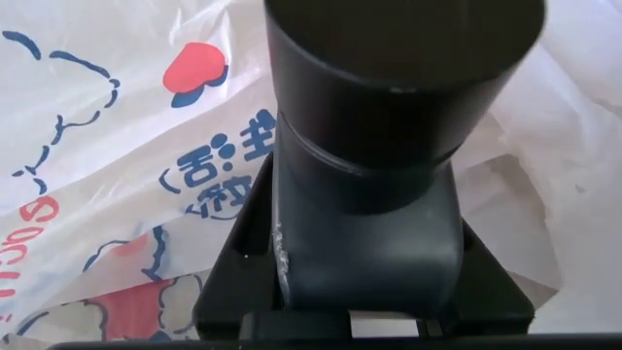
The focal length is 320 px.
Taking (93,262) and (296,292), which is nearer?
(296,292)

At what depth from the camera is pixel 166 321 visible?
6.04 inches

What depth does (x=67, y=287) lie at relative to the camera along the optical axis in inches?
5.62

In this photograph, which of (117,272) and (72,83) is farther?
(117,272)

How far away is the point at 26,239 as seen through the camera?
0.12m

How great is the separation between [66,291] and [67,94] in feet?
0.31

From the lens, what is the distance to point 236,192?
170mm

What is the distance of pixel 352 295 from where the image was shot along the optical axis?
2.69 inches

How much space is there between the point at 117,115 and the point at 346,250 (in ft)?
0.33

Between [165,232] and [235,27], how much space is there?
0.10 meters

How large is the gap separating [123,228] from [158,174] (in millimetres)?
30

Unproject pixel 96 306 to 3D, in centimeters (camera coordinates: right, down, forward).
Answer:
(-10.2, 6.5, 15.0)

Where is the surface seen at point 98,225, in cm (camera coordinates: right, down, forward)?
(-9.4, 2.3, 14.0)

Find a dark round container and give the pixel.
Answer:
[390,116]

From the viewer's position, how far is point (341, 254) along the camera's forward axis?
0.07 m

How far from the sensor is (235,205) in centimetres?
16.9

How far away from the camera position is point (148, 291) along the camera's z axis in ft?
0.51

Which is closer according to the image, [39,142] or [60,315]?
[39,142]
